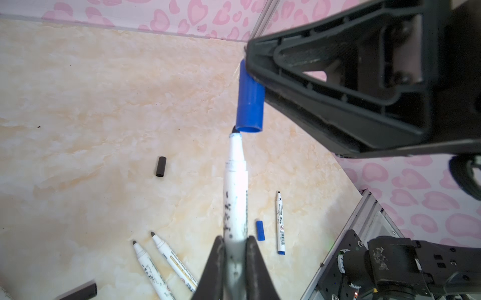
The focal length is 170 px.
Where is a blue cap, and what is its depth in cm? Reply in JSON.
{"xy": [249, 104], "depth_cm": 8.5}
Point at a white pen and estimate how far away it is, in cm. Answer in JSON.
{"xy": [161, 288], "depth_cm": 23.1}
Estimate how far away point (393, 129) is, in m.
0.069
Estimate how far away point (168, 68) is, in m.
0.449
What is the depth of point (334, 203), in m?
0.486
